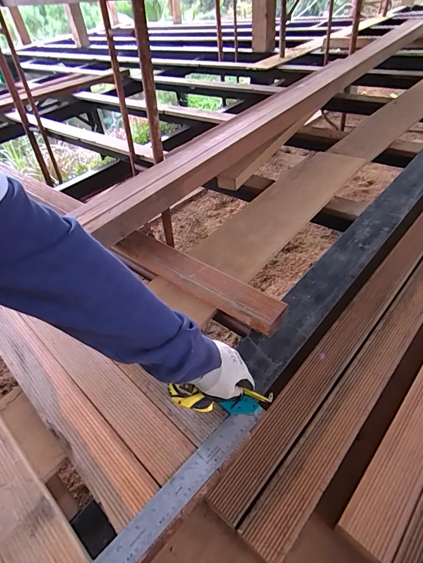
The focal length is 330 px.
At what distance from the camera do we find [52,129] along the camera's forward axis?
6.325 ft

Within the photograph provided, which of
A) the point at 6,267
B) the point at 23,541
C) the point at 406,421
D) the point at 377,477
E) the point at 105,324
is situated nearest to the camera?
the point at 6,267

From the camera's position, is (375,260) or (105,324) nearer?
(105,324)

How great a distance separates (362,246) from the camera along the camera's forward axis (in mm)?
850

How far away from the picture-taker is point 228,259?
2.732ft

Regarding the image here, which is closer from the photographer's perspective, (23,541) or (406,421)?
(23,541)

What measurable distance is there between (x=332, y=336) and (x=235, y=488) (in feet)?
1.207

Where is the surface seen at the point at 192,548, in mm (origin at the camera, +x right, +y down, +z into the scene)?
(-30, 420, 515)

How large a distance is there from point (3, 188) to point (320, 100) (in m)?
1.537

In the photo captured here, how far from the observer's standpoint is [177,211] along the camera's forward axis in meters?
2.823

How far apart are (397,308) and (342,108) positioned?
152.7cm

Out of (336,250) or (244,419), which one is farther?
(336,250)

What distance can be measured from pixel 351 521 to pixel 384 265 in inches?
23.43

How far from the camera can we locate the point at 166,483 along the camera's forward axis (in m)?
0.441

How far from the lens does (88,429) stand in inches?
19.78

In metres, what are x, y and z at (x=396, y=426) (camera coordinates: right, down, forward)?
(0.322, 0.253, 0.580)

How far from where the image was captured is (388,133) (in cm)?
137.6

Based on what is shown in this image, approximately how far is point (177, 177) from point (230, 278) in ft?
1.341

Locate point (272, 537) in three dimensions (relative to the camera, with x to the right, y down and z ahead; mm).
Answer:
(88, 375, 482)

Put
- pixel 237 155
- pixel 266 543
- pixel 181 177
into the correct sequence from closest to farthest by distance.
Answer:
pixel 266 543 → pixel 181 177 → pixel 237 155

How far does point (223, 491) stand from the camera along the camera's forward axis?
0.524 m

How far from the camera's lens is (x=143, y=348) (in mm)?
366

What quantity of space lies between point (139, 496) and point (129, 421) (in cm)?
10.8
